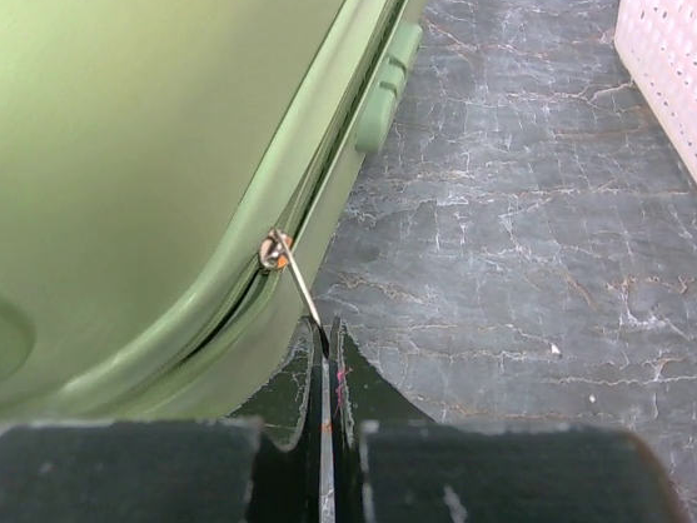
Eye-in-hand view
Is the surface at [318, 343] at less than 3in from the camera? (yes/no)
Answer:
no
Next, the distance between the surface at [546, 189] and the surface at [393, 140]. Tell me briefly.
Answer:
Straight line: 4.1in.
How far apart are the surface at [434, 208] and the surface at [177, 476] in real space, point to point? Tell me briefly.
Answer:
Roughly 11.4in in a straight line.
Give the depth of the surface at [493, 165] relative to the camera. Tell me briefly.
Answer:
That's 12.8in.
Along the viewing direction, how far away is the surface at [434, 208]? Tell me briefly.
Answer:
Depth: 12.2in.
